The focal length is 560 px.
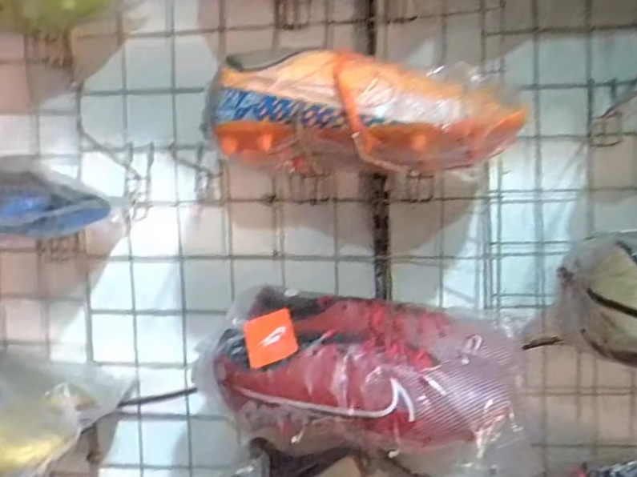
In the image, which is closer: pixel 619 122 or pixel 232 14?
pixel 619 122

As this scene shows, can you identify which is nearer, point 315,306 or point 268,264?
point 315,306

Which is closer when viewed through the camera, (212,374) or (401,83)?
(401,83)

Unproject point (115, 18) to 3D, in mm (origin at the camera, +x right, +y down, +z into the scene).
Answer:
(-214, -232, 591)

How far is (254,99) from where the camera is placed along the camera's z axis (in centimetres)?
42.4

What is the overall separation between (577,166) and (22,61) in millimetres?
586

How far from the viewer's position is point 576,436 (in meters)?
0.579

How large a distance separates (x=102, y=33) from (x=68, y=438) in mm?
406

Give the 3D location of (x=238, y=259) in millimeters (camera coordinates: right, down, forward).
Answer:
(-86, 23, 602)

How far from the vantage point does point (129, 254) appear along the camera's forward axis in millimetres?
615

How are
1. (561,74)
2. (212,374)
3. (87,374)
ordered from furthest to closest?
(87,374) > (561,74) > (212,374)

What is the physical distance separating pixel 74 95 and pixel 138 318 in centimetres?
25.1

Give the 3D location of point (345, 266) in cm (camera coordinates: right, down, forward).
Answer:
(2.8, 2.9, 58.5)

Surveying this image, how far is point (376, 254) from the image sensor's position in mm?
579

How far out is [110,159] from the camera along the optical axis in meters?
0.601

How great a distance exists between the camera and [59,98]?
606mm

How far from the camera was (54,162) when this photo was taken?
613mm

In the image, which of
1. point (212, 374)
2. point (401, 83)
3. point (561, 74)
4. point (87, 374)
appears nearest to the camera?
point (401, 83)

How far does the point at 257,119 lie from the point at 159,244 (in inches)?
9.61

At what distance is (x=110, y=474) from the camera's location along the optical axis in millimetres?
636

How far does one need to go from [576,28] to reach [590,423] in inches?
15.48

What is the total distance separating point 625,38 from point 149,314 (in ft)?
1.841

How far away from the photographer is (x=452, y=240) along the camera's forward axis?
0.567 metres
